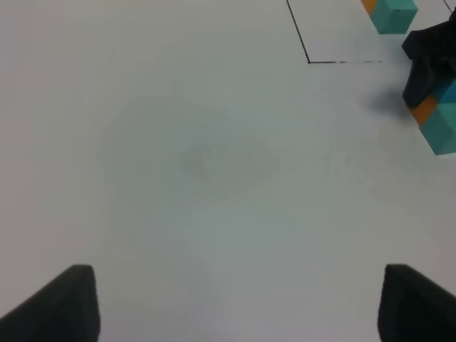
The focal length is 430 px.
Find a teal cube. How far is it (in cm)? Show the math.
Position in the image: (392, 15)
Endpoints: (370, 17), (414, 17)
Size in the image = 414 - 370 = 44 px
True size ≈ 5.6 cm
Distance from the camera = focal length × true size / size in the image = 430 × 5.6 / 44 = 54.7 cm
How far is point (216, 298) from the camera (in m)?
0.353
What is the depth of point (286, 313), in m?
0.353
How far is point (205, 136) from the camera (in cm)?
44.5
